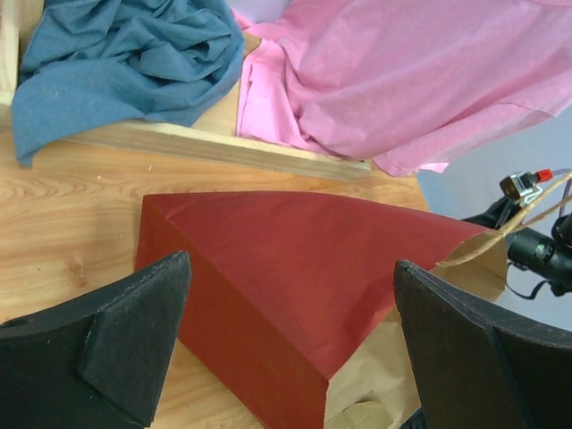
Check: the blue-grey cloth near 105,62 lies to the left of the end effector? Yes
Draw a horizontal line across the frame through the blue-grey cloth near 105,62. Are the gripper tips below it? Yes
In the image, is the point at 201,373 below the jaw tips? Yes
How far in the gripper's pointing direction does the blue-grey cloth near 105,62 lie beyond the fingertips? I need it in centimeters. 31
